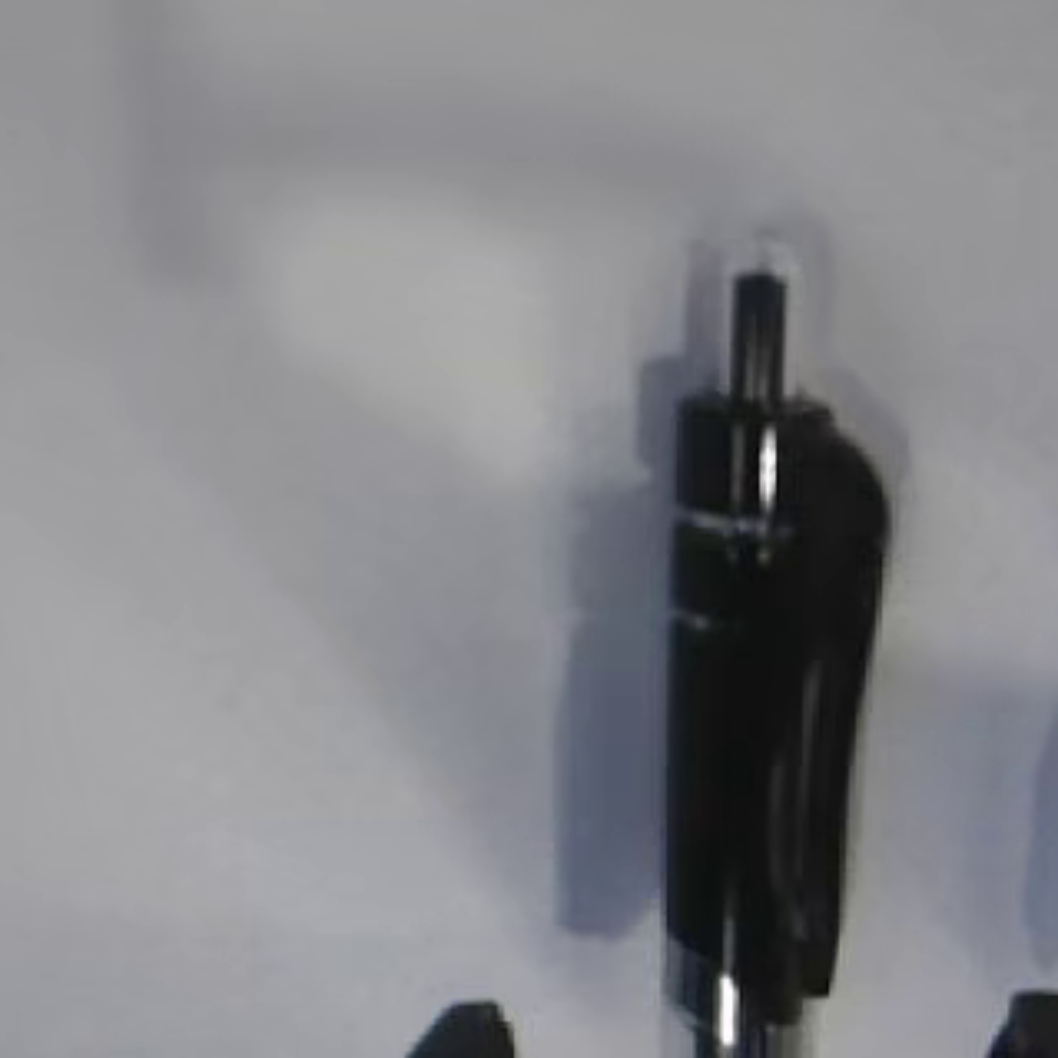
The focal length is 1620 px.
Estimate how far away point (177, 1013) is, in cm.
14.4
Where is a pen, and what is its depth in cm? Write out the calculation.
Location: (757, 734)
Edge pixels: (663, 905), (839, 911)
Span in the image = sqrt((839 - 663)^2 + (911 - 905)^2) = 176 px
Physical span: about 1.4 cm
Depth = focal length * physical span / span in the image = 1620 * 1.4 / 176 = 12.9 cm
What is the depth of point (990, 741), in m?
0.130
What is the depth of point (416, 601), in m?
0.130
